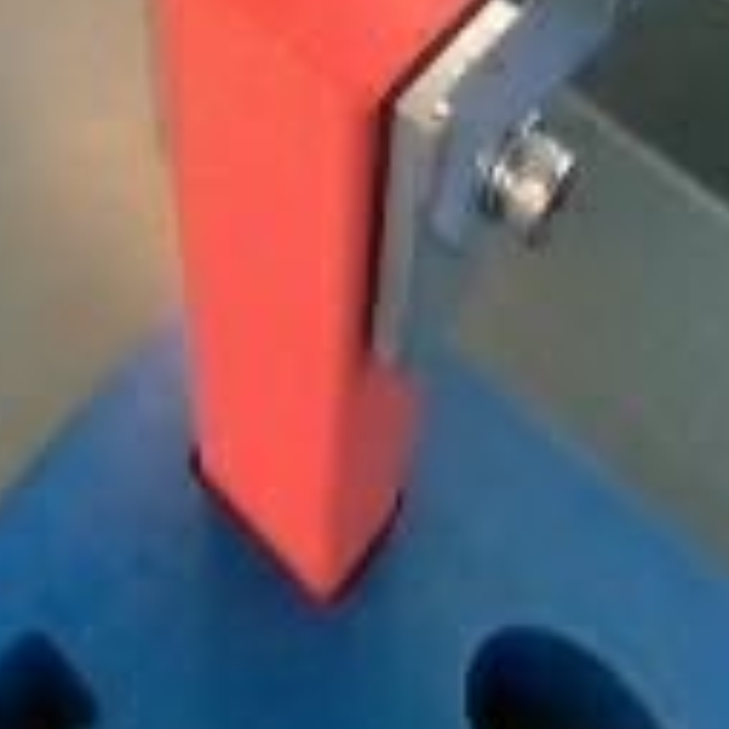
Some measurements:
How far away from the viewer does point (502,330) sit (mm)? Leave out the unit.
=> 283
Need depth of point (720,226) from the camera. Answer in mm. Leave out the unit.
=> 307
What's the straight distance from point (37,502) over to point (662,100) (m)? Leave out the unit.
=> 0.227
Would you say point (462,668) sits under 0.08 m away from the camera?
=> no
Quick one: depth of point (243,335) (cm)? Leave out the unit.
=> 15.1
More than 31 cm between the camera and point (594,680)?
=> no
